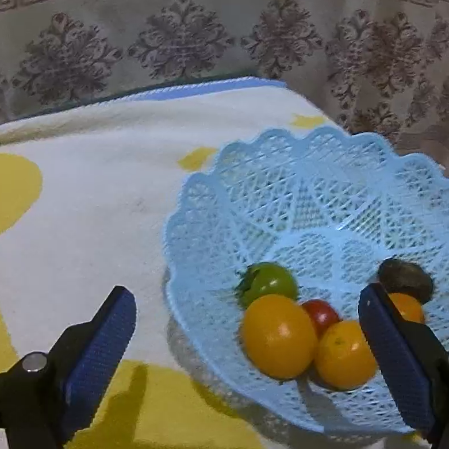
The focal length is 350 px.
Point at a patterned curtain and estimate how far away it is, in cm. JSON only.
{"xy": [182, 35], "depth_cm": 43.6}
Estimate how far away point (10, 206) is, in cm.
26.0
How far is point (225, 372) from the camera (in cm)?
13.0
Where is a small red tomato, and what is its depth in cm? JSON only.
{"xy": [323, 315], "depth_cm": 18.1}
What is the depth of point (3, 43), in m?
0.320
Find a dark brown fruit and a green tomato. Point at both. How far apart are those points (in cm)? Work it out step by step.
Dark brown fruit: at (406, 279), depth ~ 19.9 cm
Green tomato: at (268, 283), depth ~ 19.0 cm
Offset in the image plane ~ 8.7 cm
Depth offset = 19.9 - 19.0 = 0.9 cm
Total distance = sqrt(offset in the image plane**2 + depth offset**2) = sqrt(8.7**2 + 0.9**2) = 8.7 cm
